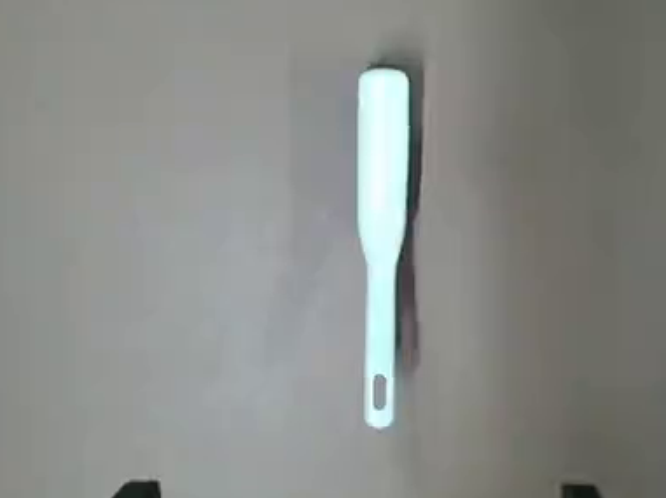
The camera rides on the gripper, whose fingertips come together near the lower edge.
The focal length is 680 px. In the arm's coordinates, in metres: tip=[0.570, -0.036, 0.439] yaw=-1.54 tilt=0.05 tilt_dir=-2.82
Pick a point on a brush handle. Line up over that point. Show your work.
Brush handle: at (381, 334)
Where the gripper would land: (391, 251)
Error right in the image ≈ -0.008 m
Error up in the image ≈ -0.066 m
Image right, in the arm's axes = (cos(yaw), sin(yaw)) = (cos(-1.54), sin(-1.54)) = (0.031, -1.000)
Image up, in the arm's axes = (-sin(yaw), cos(yaw)) = (1.000, 0.031)
Move = error right × image right + error up × image up = -0.008 × (0.031, -1.000) + (-0.066) × (1.000, 0.031) = (-0.066, 0.006) m
New position = tip + move = (0.570, -0.036) + (-0.066, 0.006) = (0.504, -0.030) m
Distance to move = √((-0.066)² + 0.006²) = 0.066 m
Already lined up (within 0.02 m)? 0.066 ≥ 0.02, so no
